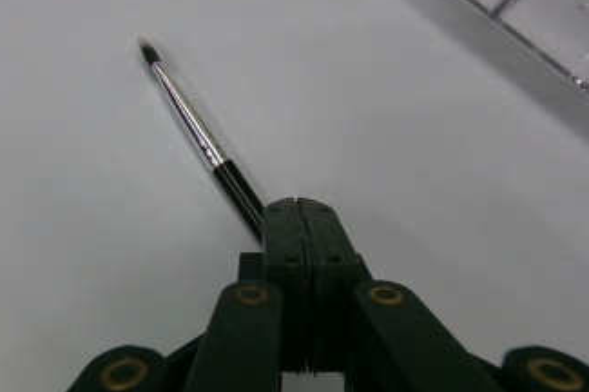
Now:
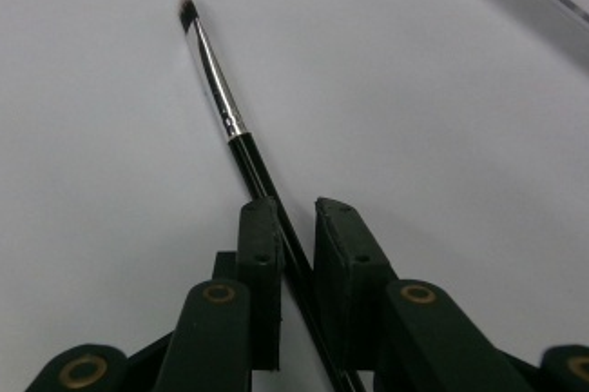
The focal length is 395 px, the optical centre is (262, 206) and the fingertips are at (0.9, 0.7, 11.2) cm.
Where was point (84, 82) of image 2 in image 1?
[64, 112]
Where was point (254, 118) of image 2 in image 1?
[233, 146]
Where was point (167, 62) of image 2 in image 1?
[142, 96]
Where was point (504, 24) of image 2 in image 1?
[468, 61]
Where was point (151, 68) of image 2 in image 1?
[127, 100]
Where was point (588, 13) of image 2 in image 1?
[544, 52]
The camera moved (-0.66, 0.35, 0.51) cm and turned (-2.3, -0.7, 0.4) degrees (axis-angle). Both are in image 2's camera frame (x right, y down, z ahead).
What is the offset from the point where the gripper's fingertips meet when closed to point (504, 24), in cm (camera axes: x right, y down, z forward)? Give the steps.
Same point in image 1: (468, 61)
Lens distortion: small
With the camera's turn undone = (468, 61) rotated by (2.3, 0.7, -0.4) degrees = (476, 40)
Shift in x = 476 − 504 = -28 px
Pixels from centre = 476 − 262 = 214 px
Depth = (focal length × move right − pixels from centre × move ahead) / shift = (395 × (-0.66) − 214 × 0.51) / (-28) = (-260.7 − 109.14) / (-28) = -369.84 / (-28) = 13.2 cm
Right of the camera = (x − centre x) × depth / focal length = (504 − 262) × 13.2 / 395 = 8.1 cm
Down from the camera = (y − centre y) × depth / focal length = (24 − 206) × 13.2 / 395 = -6.1 cm
From the fingertips = (right, down, depth) − fingertips = (8.1, -6.1, 13.2) − (0.9, 0.7, 11.2) = (7.2, -6.8, 2.0) cm
Would the fingertips close on that exact spot? no
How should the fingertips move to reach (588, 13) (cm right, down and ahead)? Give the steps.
Same point in image 1: (544, 52)
Lens distortion: small
With the camera's turn undone = (544, 52) rotated by (2.3, 0.7, -0.4) degrees = (555, 30)
Shift in x = 555 − 588 = -33 px
Pixels from centre = 555 − 262 = 293 px
Depth = (focal length × move right − pixels from centre × move ahead) / shift = (395 × (-0.66) − 293 × 0.51) / (-33) = (-260.7 − 149.43) / (-33) = -410.13 / (-33) = 12.4 cm
Right of the camera = (x − centre x) × depth / focal length = (588 − 262) × 12.4 / 395 = 10.2 cm
Down from the camera = (y − centre y) × depth / focal length = (13 − 206) × 12.4 / 395 = -6.1 cm
From the fingertips = (right, down, depth) − fingertips = (10.2, -6.1, 12.4) − (0.9, 0.7, 11.2) = (9.3, -6.8, 1.2) cm
Would the fingertips close on that exact spot? no
